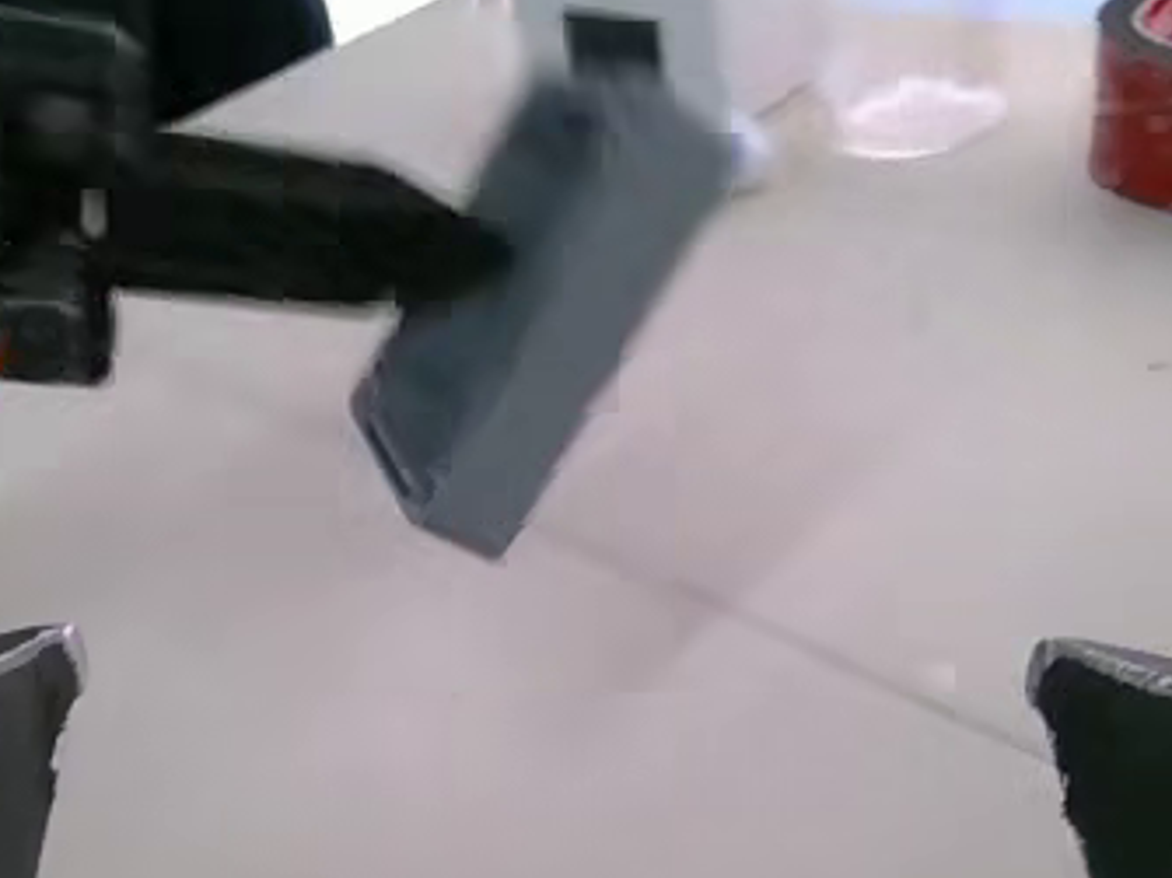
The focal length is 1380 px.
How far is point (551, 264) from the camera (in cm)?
24.9
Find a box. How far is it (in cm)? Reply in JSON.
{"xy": [711, 5], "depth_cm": 54.5}
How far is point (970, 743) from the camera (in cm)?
29.9
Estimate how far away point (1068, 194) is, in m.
0.497
